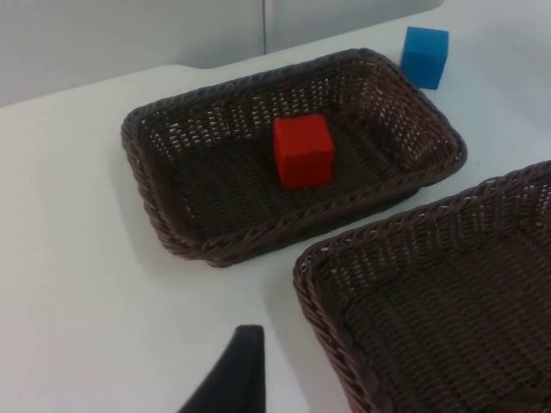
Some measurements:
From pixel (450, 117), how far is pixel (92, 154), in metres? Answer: 0.40 m.
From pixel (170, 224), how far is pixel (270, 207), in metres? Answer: 0.12 m.
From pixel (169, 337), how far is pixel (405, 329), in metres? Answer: 0.37 m.
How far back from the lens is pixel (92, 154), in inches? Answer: 23 in.
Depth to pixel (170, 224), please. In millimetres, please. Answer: 428 mm.
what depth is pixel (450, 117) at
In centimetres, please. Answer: 61 cm.
